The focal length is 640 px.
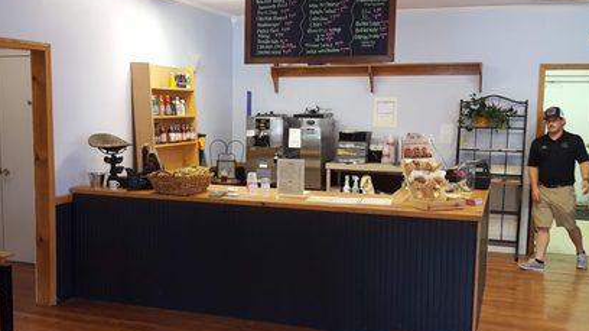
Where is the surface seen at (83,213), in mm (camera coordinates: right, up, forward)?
(-1610, -363, 4794)

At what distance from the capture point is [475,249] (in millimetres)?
3905

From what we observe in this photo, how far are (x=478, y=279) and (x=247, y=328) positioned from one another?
1.56 m

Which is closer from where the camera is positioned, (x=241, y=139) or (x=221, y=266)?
(x=221, y=266)

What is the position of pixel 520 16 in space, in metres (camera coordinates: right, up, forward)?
(2.30, 1.51, 6.64)

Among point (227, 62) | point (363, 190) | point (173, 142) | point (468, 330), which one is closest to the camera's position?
point (468, 330)

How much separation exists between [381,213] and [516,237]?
3245 mm

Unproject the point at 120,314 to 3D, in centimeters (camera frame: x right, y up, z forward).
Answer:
(-126, -108, 456)

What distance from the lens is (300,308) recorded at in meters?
4.34

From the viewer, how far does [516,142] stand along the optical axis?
6775mm

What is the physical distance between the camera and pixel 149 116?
5.43 metres

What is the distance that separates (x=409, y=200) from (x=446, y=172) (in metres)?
0.87

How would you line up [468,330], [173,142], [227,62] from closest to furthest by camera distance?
[468,330] → [173,142] → [227,62]

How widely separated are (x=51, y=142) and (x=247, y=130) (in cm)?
256

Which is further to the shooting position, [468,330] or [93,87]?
[93,87]

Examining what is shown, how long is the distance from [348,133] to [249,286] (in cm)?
294

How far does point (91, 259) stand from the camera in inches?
190

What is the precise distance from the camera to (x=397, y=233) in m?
4.04

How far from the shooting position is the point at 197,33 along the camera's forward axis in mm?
6567

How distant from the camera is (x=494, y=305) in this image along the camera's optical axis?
4966mm

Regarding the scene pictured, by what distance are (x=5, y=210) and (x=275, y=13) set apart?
331 centimetres

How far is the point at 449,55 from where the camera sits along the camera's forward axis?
685 cm
